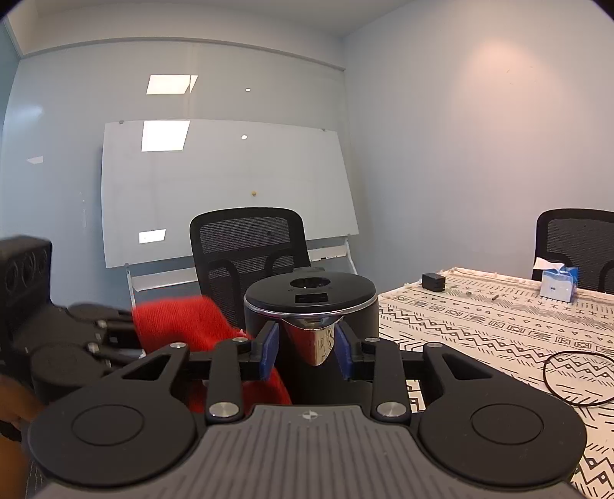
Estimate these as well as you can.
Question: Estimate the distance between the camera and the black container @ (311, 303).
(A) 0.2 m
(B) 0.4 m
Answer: A

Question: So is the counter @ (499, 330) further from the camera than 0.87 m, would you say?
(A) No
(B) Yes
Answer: A

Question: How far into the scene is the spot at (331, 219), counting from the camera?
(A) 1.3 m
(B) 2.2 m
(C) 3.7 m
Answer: B

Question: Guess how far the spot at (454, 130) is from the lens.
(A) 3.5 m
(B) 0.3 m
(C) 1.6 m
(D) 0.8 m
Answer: C

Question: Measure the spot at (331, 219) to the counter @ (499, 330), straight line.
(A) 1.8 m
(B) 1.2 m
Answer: A

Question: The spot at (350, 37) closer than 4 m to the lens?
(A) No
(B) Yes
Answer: B

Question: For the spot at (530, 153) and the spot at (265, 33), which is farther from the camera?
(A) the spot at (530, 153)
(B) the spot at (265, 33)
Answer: B

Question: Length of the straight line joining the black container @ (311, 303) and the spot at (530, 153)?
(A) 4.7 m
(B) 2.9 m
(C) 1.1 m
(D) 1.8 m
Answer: D

